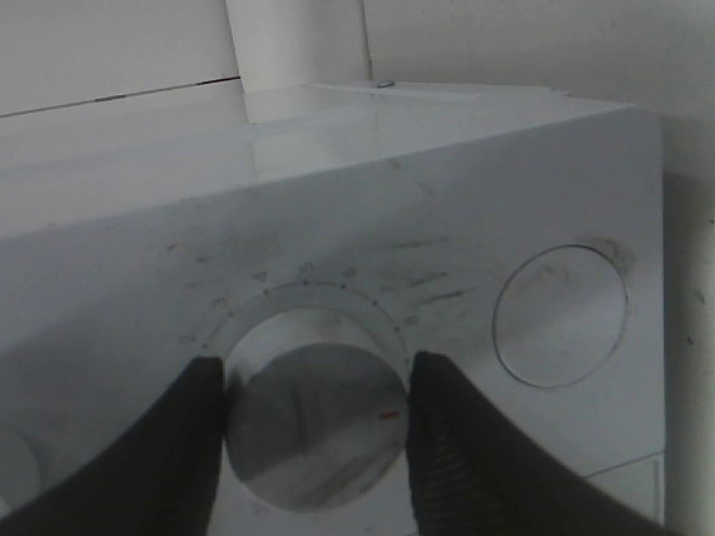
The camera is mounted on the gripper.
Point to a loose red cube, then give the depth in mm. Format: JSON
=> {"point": null, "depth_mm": null}
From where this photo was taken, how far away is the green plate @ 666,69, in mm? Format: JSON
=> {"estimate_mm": null}
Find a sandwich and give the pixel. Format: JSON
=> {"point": null}
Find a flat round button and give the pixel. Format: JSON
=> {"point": [559, 317]}
